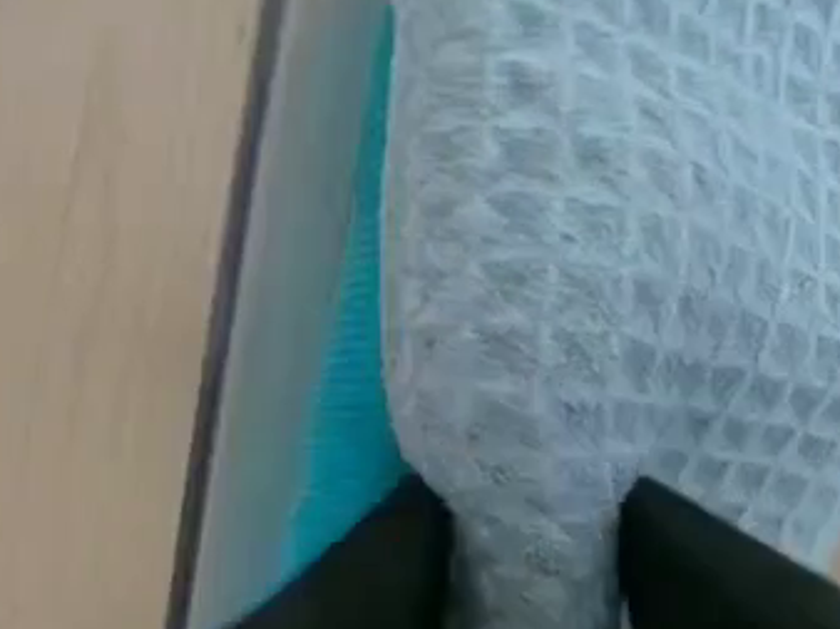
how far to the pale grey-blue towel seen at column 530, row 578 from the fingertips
0.7 inches
